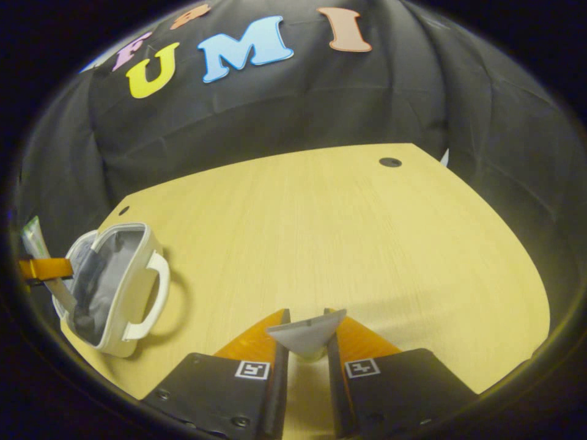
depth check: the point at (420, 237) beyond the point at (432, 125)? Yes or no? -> no
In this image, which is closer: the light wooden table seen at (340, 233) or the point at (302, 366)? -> the point at (302, 366)
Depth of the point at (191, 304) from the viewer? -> The point at (191, 304) sits about 212 mm away.
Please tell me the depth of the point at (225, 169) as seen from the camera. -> Maybe 520 mm.
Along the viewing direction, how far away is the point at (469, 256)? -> Estimated at 176 mm.
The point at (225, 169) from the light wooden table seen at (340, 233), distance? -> They're about 411 mm apart.
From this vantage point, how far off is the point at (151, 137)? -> Looks like 577 mm.
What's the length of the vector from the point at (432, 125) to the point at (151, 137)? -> About 1094 mm, straight-line.
